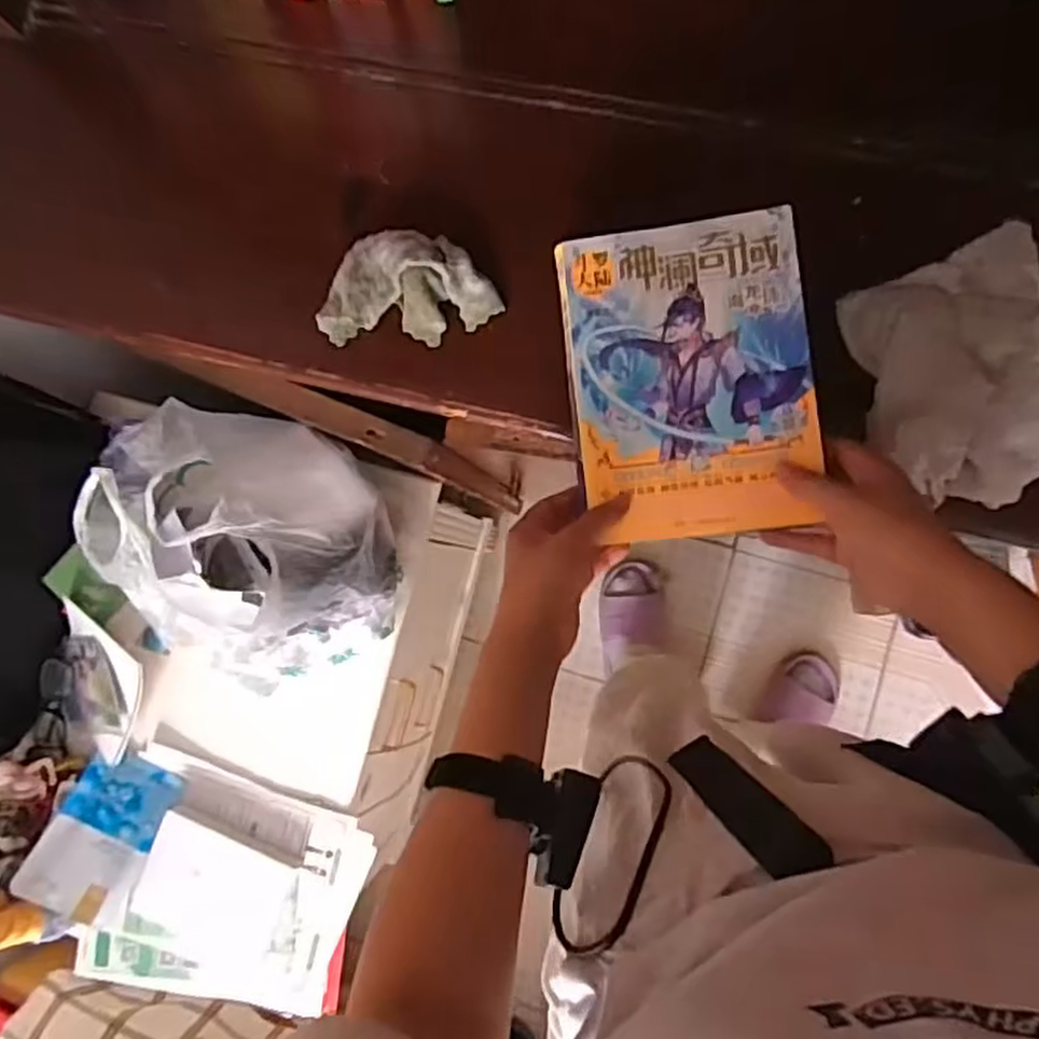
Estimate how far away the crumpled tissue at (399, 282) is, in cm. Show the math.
Endpoints: (321, 306), (505, 308)
Real size ≈ 14.9 cm
Size in the image = √((505 − 321)² + (308 − 306)²) = 184 px
Focal length ≈ 780 px
Depth = focal length × real size ÷ size in the image = 780 × 14.9 ÷ 184 = 63.2 cm
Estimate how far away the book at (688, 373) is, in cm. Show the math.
Endpoints: (673, 224), (713, 536)
Real size ≈ 22.9 cm
Size in the image = √((713 − 673)² + (536 − 224)²) = 315 px
Depth = focal length × real size ÷ size in the image = 780 × 22.9 ÷ 315 = 56.7 cm
